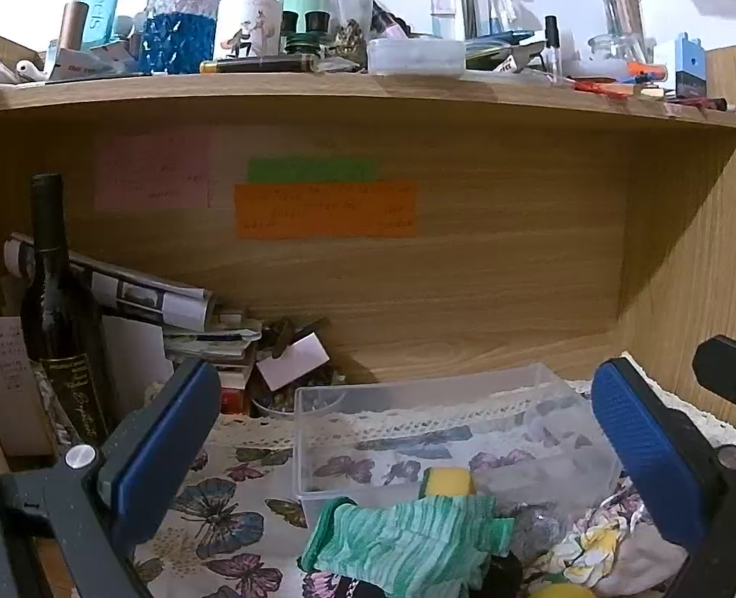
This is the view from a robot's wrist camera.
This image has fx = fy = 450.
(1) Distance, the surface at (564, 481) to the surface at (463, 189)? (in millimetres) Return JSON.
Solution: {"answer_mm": 347}
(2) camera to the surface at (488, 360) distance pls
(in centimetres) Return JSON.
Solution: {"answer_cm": 58.4}
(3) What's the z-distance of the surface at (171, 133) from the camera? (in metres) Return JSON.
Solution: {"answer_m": 0.434}
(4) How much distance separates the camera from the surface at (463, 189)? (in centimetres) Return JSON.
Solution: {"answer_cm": 51.1}
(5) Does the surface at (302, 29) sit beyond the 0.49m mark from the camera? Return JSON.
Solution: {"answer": false}
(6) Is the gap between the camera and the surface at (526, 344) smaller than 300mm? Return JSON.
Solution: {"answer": false}
